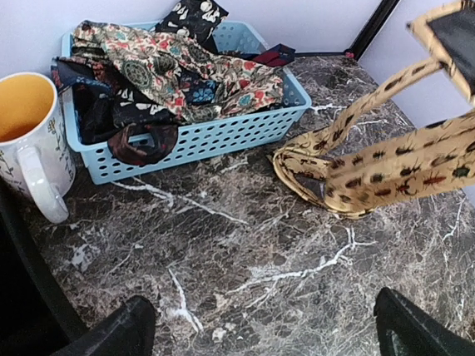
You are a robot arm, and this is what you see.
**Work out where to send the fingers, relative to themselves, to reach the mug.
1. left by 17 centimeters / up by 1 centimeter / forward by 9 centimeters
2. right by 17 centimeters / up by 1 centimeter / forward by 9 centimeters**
1

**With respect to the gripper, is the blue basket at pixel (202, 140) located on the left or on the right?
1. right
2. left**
2

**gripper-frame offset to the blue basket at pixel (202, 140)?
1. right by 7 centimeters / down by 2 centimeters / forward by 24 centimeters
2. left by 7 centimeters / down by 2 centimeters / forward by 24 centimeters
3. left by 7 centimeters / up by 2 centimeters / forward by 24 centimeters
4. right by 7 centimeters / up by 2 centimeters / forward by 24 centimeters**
2

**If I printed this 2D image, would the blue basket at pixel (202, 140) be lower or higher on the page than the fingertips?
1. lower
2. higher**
2

